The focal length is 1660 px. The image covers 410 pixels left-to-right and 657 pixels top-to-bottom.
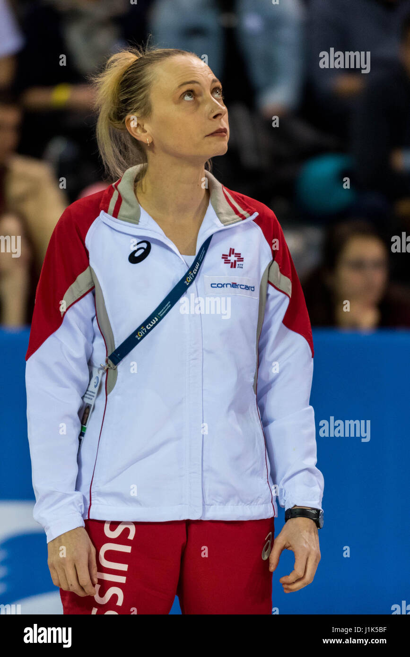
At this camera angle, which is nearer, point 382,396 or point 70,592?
point 70,592

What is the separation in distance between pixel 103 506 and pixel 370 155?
4914 millimetres

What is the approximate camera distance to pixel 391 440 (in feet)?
15.8

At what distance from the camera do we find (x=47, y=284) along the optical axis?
3.65 meters

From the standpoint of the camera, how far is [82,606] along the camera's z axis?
11.8 feet

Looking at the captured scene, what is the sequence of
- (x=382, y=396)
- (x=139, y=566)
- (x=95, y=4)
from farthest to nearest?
(x=95, y=4) → (x=382, y=396) → (x=139, y=566)

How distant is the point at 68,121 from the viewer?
8.34m

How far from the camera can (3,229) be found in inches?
255

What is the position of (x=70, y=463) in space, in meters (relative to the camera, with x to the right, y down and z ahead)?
(-0.29, 0.29, 3.58)

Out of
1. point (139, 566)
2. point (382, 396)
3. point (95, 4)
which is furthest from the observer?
point (95, 4)

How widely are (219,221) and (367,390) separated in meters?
1.28

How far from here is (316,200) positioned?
8148 mm

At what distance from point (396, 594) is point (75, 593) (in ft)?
4.78

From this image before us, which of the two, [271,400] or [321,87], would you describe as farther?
[321,87]

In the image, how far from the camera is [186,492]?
3.51 m

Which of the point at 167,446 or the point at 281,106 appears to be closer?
the point at 167,446

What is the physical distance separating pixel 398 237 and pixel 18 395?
131 inches

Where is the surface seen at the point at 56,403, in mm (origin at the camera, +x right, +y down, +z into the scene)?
(-318, 161, 3566)

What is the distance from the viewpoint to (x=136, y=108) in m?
3.79

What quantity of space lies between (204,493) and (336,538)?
1410 millimetres

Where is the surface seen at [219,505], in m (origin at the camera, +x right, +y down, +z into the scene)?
(0.03, 0.38, 3.54)

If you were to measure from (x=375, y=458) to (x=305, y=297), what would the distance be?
5.39ft

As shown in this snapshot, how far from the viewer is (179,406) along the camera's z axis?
3537 mm
